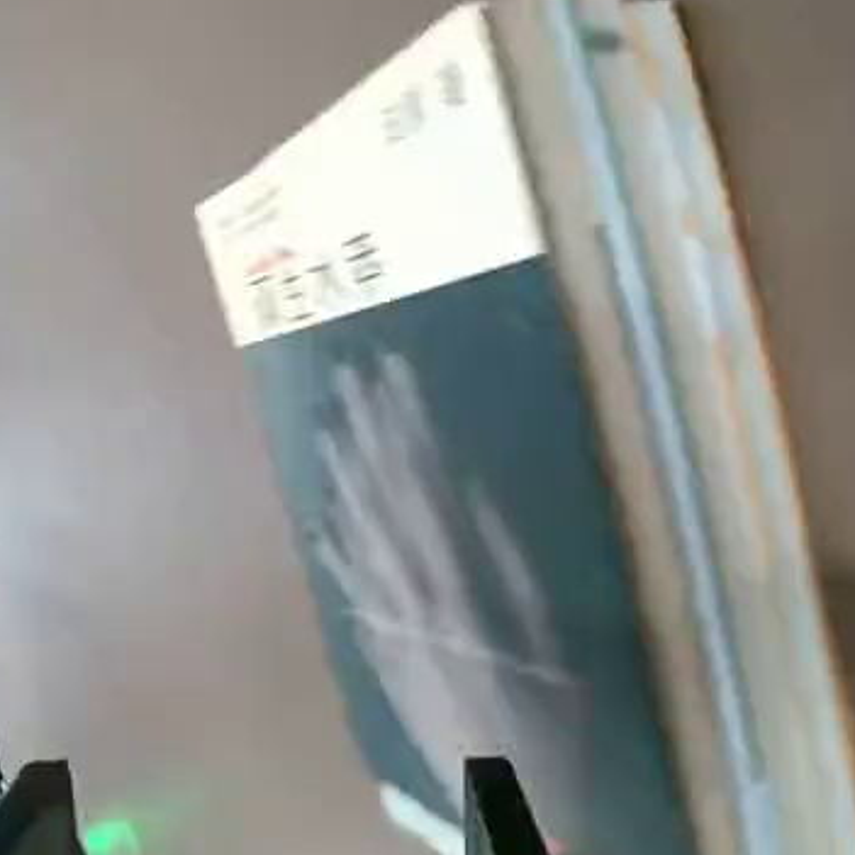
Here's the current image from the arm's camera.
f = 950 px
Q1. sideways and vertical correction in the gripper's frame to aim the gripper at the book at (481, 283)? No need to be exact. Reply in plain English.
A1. Go 4 cm right and 8 cm up.

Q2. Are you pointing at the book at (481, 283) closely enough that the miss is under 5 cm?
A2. No

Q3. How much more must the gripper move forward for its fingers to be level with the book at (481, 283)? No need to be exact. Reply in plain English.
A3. Roughly 6 cm.

